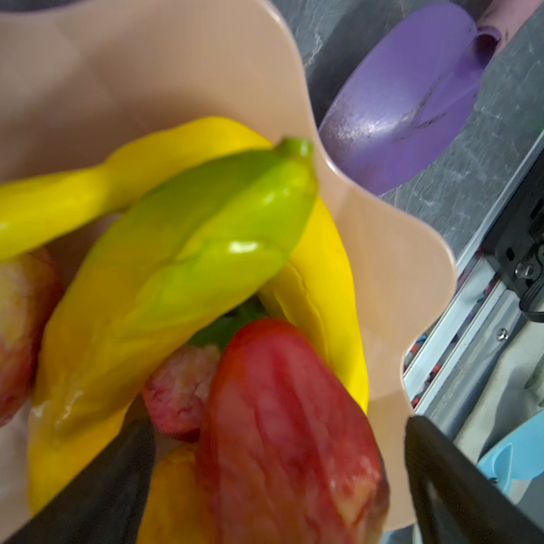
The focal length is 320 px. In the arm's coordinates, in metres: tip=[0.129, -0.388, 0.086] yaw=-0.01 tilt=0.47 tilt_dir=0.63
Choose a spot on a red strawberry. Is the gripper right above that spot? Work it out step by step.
Red strawberry: pixel (285, 369)
Spot straight below the gripper: (270, 437)
Gap right in the image ≈ 0.002 m
Gap up in the image ≈ 0.024 m
Image right, in the arm's axes = (cos(yaw), sin(yaw)) = (cos(-0.01), sin(-0.01)) = (1.000, -0.010)
Image up, in the arm's axes = (-sin(yaw), cos(yaw)) = (0.010, 1.000)
Move = gap right × image right + gap up × image up = 0.002 × (1.000, -0.010) + 0.024 × (0.010, 1.000) = (0.002, 0.024) m
New position = tip + move = (0.129, -0.388) + (0.002, 0.024) = (0.131, -0.364) m
Distance to move = √(0.002² + 0.024²) = 0.024 m
Lined up (within 0.02 m)? 0.024 ≥ 0.02, so no
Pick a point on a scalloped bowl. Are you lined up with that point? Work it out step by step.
Scalloped bowl: pixel (60, 79)
Spot straight below the gripper: (270, 437)
Gap right in the image ≈ -0.047 m
Gap up in the image ≈ 0.093 m
Image right, in the arm's axes = (cos(yaw), sin(yaw)) = (cos(-0.01), sin(-0.01)) = (1.000, -0.010)
Image up, in the arm's axes = (-sin(yaw), cos(yaw)) = (0.010, 1.000)
Move = gap right × image right + gap up × image up = -0.047 × (1.000, -0.010) + 0.093 × (0.010, 1.000) = (-0.046, 0.093) m
New position = tip + move = (0.129, -0.388) + (-0.046, 0.093) = (0.083, -0.295) m
Distance to move = √((-0.046)² + 0.093²) = 0.104 m
Lined up (within 0.02 m)? 0.104 ≥ 0.02, so no
